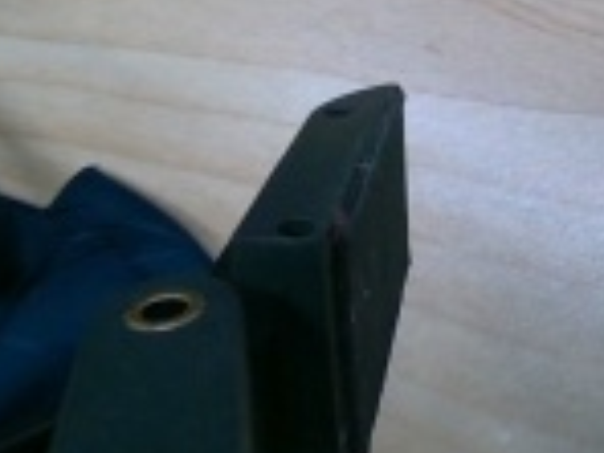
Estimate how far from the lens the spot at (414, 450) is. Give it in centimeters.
From where the picture was taken, the spot at (414, 450) is about 12.0 cm away.
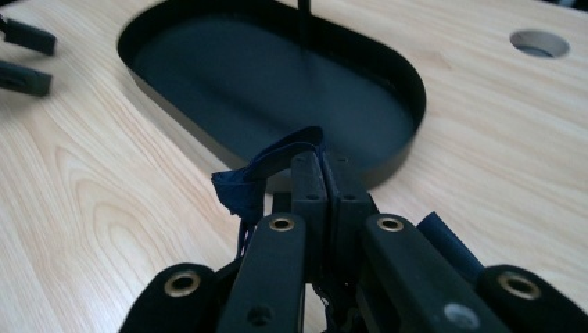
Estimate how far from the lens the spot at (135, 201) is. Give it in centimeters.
From where the picture was taken, the spot at (135, 201) is about 20.3 cm away.
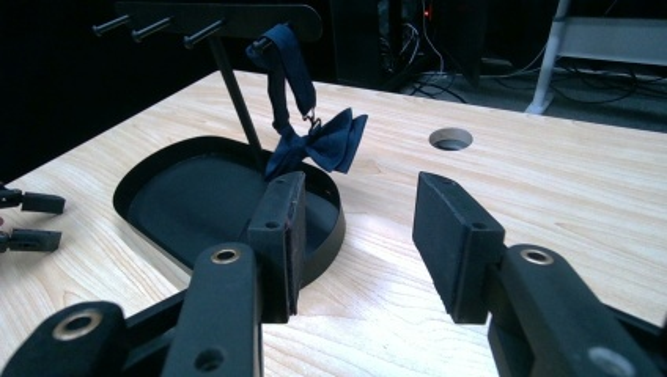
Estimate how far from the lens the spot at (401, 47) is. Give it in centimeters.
From where the picture was taken, the spot at (401, 47) is about 179.9 cm away.
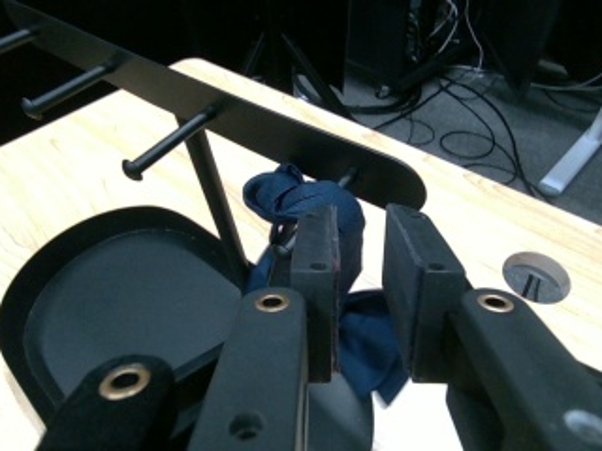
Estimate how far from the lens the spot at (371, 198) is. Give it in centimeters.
From where the picture was taken, the spot at (371, 198) is about 14.0 cm away.
